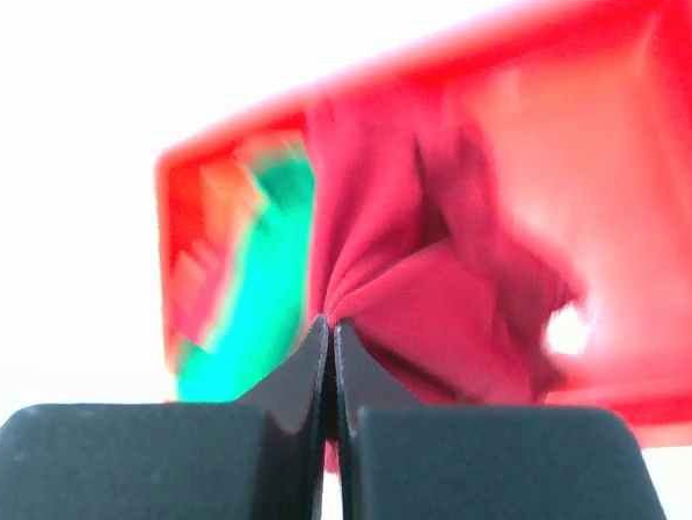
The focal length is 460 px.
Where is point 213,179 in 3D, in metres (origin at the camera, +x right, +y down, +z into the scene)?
(-0.128, -0.078, 0.439)

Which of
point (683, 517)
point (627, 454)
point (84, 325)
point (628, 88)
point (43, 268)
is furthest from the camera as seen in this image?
point (43, 268)

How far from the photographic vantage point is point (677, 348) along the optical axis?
0.314 metres

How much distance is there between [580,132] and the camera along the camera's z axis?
0.359 m

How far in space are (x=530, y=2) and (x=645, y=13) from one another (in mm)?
77

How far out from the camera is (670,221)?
32.8 cm

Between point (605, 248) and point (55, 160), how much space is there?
52.7 centimetres

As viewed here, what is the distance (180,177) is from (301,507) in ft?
1.336

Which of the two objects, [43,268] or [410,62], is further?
[43,268]

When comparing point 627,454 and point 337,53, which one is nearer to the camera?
point 627,454

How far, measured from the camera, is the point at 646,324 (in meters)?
0.324

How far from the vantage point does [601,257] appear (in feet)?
1.118

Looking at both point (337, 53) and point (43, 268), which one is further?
point (43, 268)

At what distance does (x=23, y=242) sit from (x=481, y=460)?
2.330 ft

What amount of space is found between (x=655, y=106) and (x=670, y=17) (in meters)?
0.059

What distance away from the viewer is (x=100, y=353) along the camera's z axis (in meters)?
0.506

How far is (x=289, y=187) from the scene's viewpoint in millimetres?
384

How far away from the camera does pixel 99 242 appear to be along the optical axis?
1.767 ft

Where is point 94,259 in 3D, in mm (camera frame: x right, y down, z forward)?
(-301, -1, 536)

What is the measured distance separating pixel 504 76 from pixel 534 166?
0.076 meters

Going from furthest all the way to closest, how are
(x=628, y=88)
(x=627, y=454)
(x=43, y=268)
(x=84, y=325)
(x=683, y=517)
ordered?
(x=43, y=268), (x=84, y=325), (x=628, y=88), (x=683, y=517), (x=627, y=454)

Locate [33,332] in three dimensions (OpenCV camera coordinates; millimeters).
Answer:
(-390, 90, 553)

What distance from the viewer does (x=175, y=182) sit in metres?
0.420
